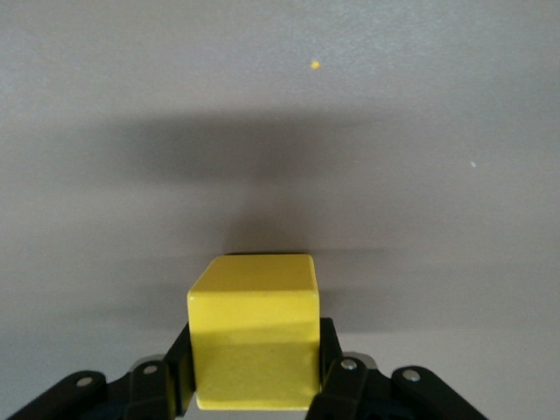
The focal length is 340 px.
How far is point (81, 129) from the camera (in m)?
0.16
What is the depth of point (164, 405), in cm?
8.9
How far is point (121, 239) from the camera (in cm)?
17.8
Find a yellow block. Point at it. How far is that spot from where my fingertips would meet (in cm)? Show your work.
Where the fingertips would meet: at (259, 334), depth ~ 16.4 cm
Yellow block: at (254, 304), depth ~ 12.8 cm
Forward = object depth - fingertip depth = 12.8 - 16.4 = -3.6 cm
Right of the fingertips ~ 0.0 cm
Down from the fingertips ~ -2.5 cm
Straight-line distance = sqrt(forward**2 + right**2 + down**2) = sqrt((-3.6)**2 + 0.0**2 + (-2.5)**2) = 4.4 cm
